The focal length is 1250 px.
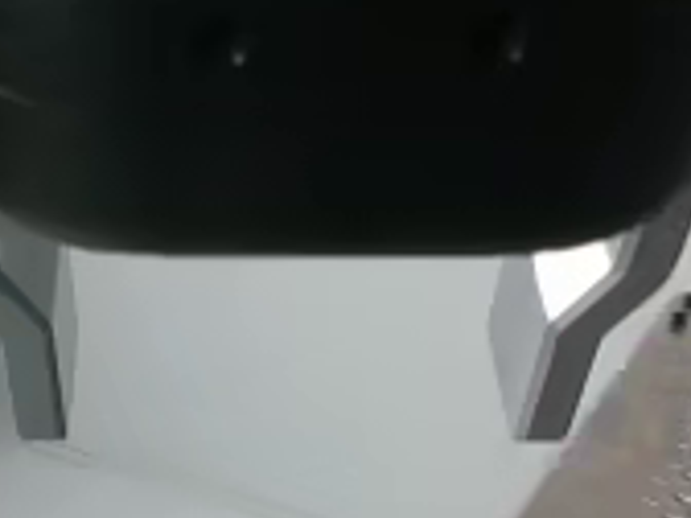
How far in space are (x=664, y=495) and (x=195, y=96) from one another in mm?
560

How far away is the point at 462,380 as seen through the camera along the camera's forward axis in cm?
148.7

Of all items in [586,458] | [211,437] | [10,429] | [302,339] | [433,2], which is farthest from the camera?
[10,429]

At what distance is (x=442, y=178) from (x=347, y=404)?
4.907 ft

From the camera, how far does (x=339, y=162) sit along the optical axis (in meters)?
0.089

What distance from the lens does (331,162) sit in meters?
0.089

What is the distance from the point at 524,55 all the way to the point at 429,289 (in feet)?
4.503

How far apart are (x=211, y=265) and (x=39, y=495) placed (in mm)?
459

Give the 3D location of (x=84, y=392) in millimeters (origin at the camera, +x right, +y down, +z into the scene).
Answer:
(-378, 194, 1781)

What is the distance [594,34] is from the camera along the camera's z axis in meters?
0.084

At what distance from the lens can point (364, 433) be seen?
5.181 feet

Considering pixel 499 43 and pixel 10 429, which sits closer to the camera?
pixel 499 43

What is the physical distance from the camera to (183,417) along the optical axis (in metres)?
1.708

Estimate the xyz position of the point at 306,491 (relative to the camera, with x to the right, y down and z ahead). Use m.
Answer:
(-0.051, 0.311, 1.663)

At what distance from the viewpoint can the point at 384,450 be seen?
1.577 m

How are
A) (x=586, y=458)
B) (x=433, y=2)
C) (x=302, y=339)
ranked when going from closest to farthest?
1. (x=433, y=2)
2. (x=586, y=458)
3. (x=302, y=339)

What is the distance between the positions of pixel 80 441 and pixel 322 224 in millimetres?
1799

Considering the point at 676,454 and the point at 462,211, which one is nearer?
the point at 462,211

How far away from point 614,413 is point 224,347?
3.266ft

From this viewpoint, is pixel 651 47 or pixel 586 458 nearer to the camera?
pixel 651 47

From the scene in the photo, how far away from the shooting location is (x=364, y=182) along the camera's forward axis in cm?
9.0

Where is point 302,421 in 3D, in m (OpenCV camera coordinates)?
(-0.055, 0.210, 1.615)

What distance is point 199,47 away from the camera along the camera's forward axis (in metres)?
0.082
